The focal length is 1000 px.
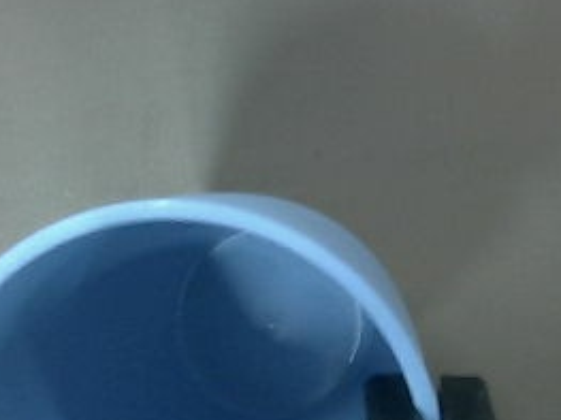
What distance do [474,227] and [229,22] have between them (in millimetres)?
86

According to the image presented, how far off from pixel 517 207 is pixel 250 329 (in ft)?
0.26

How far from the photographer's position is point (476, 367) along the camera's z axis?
0.28 meters

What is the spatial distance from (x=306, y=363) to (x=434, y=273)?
0.04 m

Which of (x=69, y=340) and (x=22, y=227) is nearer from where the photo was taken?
(x=69, y=340)

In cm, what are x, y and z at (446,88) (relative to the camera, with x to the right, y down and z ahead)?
(4.4, -3.2, 26.3)

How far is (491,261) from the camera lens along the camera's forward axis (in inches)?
10.66

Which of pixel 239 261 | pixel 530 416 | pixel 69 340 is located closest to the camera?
pixel 69 340

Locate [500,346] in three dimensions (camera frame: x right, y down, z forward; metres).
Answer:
(0.061, 0.038, 0.275)

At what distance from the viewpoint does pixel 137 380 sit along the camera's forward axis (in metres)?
0.23

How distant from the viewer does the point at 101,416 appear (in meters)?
0.21

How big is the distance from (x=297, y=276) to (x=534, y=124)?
0.07 meters

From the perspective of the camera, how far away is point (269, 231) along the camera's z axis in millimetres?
149

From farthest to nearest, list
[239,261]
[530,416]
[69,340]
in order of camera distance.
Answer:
[530,416], [239,261], [69,340]

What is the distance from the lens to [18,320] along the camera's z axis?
17.7cm

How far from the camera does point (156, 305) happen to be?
0.24 m

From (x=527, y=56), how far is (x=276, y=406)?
11.2 cm

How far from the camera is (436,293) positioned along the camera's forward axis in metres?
0.27

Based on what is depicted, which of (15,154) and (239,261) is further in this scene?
(15,154)

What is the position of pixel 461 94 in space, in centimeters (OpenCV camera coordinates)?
(4.8, -3.1, 26.3)

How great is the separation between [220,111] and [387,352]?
0.262 ft

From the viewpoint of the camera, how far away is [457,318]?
0.28 meters
